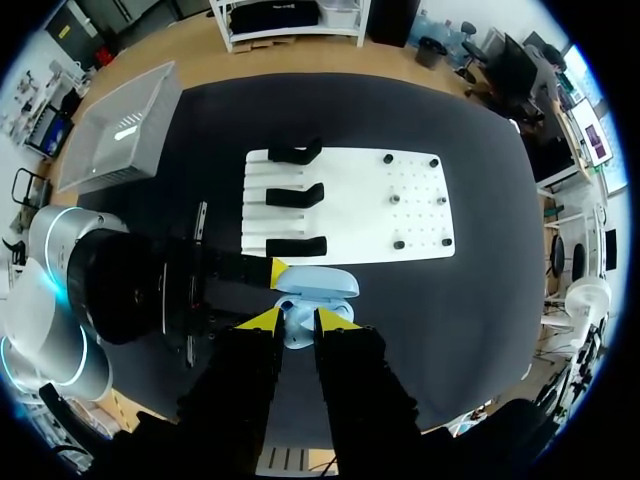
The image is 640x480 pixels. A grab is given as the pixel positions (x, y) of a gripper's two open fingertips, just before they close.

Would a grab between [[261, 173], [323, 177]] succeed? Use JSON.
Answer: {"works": false, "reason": "misses"}

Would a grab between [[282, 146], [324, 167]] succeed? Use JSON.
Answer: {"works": false, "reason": "slips"}

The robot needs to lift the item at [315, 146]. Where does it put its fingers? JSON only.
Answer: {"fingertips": [[264, 157], [327, 156]]}

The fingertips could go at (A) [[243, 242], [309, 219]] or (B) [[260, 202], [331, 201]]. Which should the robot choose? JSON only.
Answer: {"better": "B", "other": "misses"}

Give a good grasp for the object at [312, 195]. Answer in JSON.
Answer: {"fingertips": [[294, 184], [295, 217]]}

